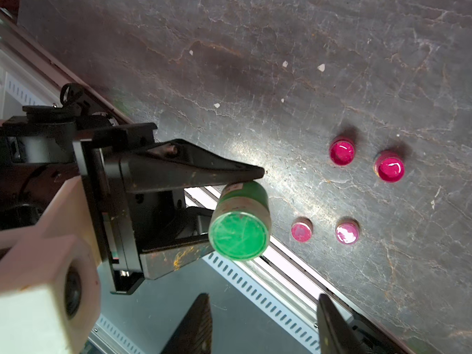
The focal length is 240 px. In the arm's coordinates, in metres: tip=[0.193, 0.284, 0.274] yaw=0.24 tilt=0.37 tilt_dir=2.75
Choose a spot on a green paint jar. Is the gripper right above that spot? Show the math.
Green paint jar: at (240, 227)
Where the gripper would land: (322, 166)
Error right in the picture ≈ -0.025 m
Error up in the picture ≈ 0.016 m (measured in the arm's xy plane; from this camera angle, the point appears below the landing spot)
Picture right, in the arm's axes = (cos(yaw), sin(yaw)) = (cos(0.24), sin(0.24)) = (0.971, 0.238)
Picture up, in the arm's axes = (-sin(yaw), cos(yaw)) = (-0.238, 0.971)
Move = error right × picture right + error up × picture up = -0.025 × (0.971, 0.238) + 0.016 × (-0.238, 0.971) = (-0.028, 0.010) m
Goal = tip + move = (0.193, 0.284) + (-0.028, 0.010) = (0.165, 0.294) m
Distance to move = √((-0.028)² + 0.010²) = 0.030 m
Lined up (within 0.02 m)? 0.030 ≥ 0.02, so no
